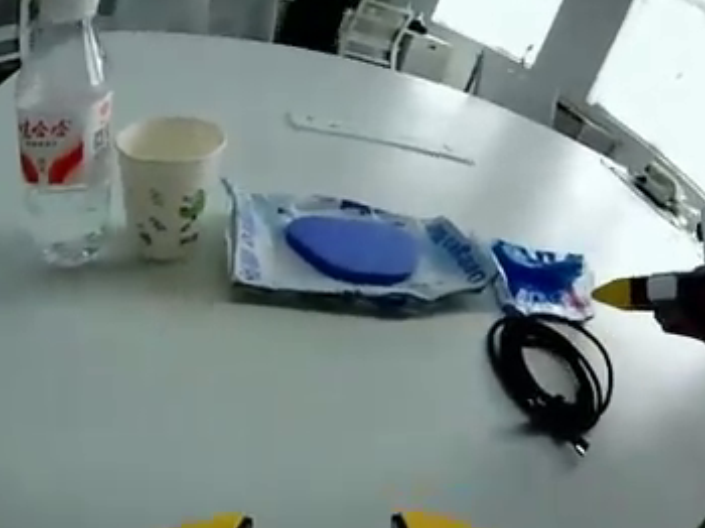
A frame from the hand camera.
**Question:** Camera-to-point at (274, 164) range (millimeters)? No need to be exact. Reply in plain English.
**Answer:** The point at (274, 164) sits about 412 mm away.

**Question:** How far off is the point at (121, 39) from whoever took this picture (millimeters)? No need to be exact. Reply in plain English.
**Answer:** Roughly 737 mm from the viewpoint.

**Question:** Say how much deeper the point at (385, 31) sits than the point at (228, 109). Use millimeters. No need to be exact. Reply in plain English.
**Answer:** 2527 mm farther.

